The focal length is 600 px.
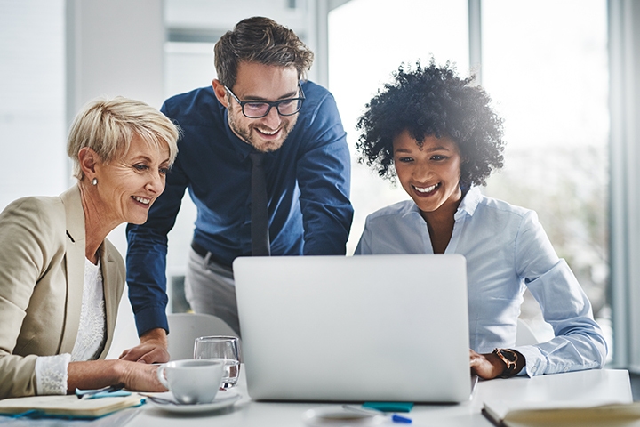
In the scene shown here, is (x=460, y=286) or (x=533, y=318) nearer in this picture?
(x=460, y=286)

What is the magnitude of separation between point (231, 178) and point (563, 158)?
222cm

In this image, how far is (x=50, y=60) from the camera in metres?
3.00

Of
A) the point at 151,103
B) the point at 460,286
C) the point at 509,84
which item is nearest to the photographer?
the point at 460,286

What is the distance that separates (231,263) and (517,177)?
198 cm

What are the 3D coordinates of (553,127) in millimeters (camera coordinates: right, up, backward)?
(1352, 497, -3459)

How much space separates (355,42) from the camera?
3162 mm

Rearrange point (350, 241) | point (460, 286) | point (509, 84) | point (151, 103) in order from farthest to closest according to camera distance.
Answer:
point (509, 84) > point (151, 103) > point (350, 241) > point (460, 286)

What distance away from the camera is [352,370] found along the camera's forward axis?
3.29 feet

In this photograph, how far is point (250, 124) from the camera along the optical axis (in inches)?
80.5

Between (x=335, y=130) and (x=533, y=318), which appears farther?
(x=533, y=318)

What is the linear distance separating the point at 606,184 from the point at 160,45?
8.61 ft

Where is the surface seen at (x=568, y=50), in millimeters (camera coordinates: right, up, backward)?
(1450, 952, -3484)

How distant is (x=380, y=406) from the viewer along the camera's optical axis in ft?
3.23

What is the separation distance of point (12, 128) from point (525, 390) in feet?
9.13

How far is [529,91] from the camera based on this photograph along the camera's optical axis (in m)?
3.44

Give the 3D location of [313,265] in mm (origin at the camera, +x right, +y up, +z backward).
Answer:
(-11, -87, -1000)

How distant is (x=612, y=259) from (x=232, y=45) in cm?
261

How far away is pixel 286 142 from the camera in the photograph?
2.10 meters

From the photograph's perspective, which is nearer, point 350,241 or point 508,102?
point 350,241

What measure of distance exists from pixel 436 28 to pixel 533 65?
647 mm

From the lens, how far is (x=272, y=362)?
1032 mm

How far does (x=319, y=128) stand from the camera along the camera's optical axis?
210 cm
